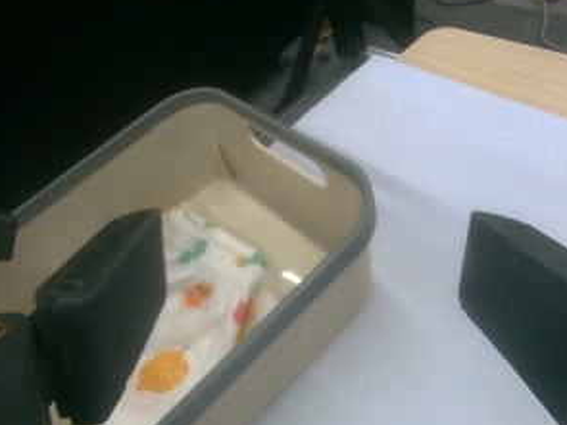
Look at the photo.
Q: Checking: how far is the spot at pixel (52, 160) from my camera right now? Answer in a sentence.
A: Judging by eye, the spot at pixel (52, 160) is 1.038 m from the camera.
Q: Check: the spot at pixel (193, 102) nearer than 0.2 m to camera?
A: nope
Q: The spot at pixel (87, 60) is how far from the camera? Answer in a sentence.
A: The camera is separated from the spot at pixel (87, 60) by 0.985 m.
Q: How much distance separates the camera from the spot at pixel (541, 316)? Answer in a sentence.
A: The spot at pixel (541, 316) lies at roughly 0.075 m from the camera.
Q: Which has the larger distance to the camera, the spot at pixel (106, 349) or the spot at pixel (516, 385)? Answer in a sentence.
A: Of the spot at pixel (106, 349) and the spot at pixel (516, 385), the one farther from the camera is the spot at pixel (516, 385).
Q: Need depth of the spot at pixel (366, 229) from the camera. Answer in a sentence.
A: From the viewpoint of this photo, the spot at pixel (366, 229) is 0.200 m away.
